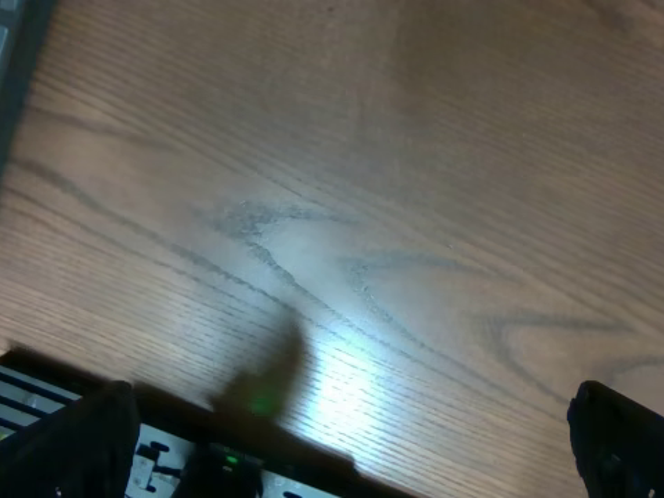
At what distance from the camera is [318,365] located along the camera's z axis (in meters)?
0.354

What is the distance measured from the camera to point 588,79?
0.962ft

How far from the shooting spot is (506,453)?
0.357 meters

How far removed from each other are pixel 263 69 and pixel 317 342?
203 millimetres

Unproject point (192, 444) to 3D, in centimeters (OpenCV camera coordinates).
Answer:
(-10.7, 15.1, 34.9)

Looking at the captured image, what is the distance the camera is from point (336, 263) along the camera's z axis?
0.335 metres

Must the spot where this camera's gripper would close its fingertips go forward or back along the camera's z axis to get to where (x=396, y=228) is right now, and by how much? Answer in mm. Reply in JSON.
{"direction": "forward", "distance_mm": 231}

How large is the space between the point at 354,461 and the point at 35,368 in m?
0.271

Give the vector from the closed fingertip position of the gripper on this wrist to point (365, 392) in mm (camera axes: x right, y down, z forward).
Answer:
(24, 80, 261)

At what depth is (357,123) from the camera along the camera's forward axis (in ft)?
1.026

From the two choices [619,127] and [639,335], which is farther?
[639,335]

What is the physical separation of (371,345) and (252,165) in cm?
16.2

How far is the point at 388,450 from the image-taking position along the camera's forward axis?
365 millimetres

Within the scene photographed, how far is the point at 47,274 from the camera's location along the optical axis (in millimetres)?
357

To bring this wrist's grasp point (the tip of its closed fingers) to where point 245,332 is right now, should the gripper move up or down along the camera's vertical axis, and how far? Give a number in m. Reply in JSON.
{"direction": "down", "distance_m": 0.031}

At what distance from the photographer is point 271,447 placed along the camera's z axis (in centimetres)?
37.3

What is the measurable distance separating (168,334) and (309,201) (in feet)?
0.510

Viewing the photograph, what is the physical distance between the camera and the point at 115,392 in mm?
92

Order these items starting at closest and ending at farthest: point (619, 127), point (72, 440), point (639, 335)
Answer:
point (72, 440), point (619, 127), point (639, 335)

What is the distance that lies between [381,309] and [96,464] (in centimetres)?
26.6

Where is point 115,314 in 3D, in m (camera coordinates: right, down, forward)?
(-0.171, 0.052, 0.360)

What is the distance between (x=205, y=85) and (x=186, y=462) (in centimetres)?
28.5

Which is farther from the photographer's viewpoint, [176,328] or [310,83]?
[176,328]

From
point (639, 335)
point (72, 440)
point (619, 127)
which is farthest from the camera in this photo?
point (639, 335)

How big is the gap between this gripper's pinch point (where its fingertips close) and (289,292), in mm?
250

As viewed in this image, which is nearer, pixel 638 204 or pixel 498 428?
pixel 638 204

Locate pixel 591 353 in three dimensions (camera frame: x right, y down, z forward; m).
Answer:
(0.198, 0.080, 0.333)
